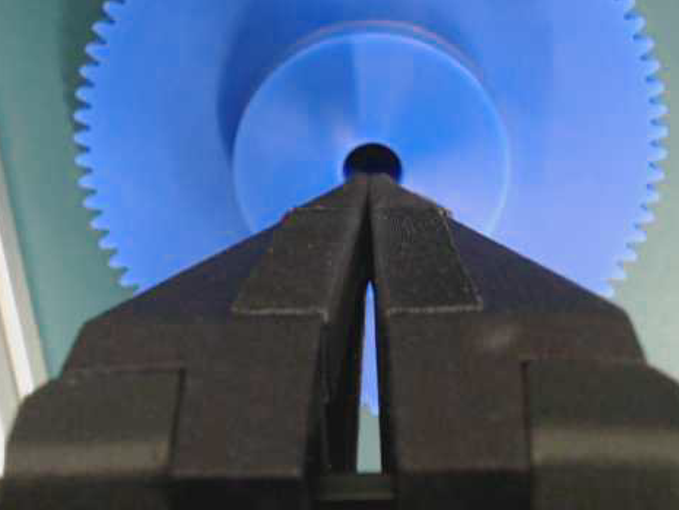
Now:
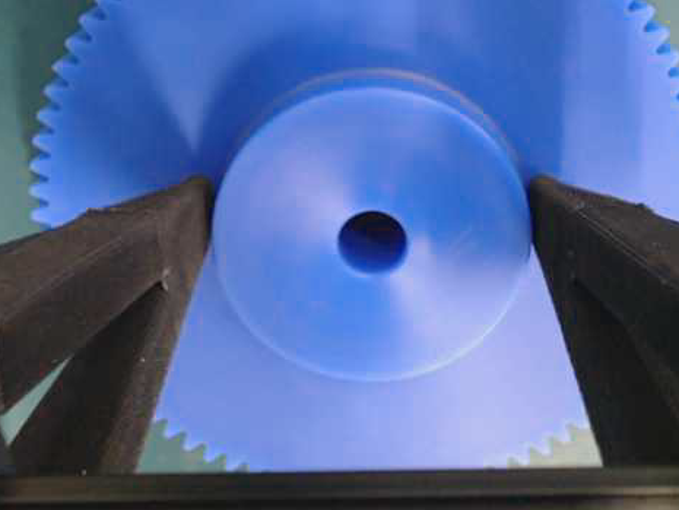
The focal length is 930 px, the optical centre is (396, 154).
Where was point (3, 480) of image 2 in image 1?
on the gripper
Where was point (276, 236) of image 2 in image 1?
[287, 161]
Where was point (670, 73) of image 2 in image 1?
[626, 17]
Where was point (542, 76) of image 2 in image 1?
[513, 20]
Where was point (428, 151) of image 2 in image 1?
[416, 83]
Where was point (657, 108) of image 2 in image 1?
[615, 46]
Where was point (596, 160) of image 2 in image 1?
[563, 93]
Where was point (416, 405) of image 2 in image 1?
hidden
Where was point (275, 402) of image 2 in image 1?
hidden
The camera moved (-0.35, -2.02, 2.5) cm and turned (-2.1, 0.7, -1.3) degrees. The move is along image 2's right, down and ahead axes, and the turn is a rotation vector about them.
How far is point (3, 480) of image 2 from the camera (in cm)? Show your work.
Match in image 1: it moves with the camera, so can't triangulate
Estimated depth ≈ 9.8 cm
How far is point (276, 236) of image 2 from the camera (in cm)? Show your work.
Match in image 1: (287, 161)
Lens distortion: small
With the camera's turn undone = (287, 161) rotated by (2.1, -0.7, 1.3) degrees = (276, 124)
Shift in y = 124 - 236 = -112 px
Pixels from centre = 124 - 154 = -30 px
Depth = (focal length · move down - pixels from centre · move ahead) / shift = (930 · (-2.02) - (-30) · 2.5) / (-112) = (-1878.6 - (-75)) / (-112) = -1803.6 / (-112) = 16.1 cm
